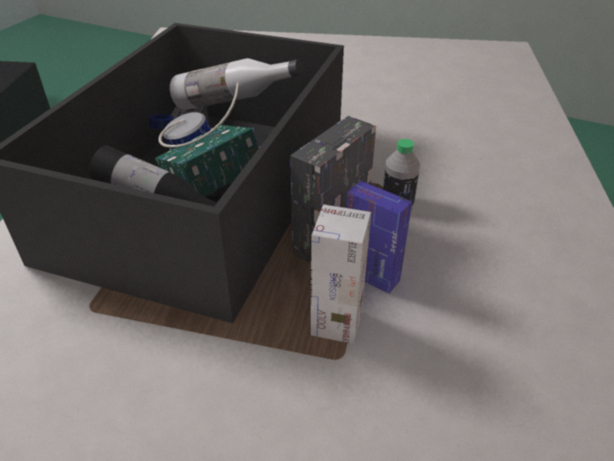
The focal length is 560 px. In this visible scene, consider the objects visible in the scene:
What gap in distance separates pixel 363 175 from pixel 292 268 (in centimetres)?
20.4

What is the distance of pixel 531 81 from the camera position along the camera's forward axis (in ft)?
5.06

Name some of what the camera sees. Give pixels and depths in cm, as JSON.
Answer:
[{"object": "box", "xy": [383, 233], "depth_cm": 85.6}, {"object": "bottle", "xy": [226, 81], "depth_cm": 111.9}]

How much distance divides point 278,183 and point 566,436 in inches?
22.27

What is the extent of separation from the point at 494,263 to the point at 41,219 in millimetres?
761

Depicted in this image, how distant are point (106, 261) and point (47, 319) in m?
0.13

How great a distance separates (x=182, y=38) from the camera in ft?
4.16

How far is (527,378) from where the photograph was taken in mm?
801

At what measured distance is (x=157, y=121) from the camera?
44.87 inches

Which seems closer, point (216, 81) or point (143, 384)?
point (143, 384)

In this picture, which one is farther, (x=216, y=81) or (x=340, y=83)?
(x=340, y=83)

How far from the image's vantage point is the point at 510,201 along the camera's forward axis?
44.16 inches

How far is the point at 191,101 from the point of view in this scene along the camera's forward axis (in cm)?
118.4

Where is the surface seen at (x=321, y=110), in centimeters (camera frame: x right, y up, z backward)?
(2.8, 23.8, -110.3)

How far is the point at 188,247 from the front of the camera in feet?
2.61

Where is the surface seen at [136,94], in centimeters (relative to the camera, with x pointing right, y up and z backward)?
(-35.6, 28.4, -116.0)

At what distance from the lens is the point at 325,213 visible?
0.76m
